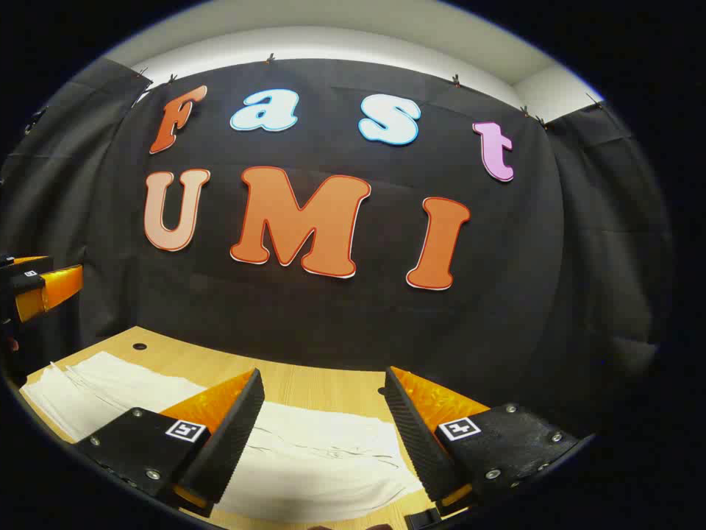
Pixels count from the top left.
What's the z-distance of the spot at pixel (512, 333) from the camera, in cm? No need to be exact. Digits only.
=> 74
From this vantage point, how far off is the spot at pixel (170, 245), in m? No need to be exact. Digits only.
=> 0.54
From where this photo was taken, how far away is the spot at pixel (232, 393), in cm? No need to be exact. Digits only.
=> 10
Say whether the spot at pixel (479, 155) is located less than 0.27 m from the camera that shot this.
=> No
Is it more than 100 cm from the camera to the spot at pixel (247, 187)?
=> No
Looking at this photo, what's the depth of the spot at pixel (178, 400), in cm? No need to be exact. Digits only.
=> 33
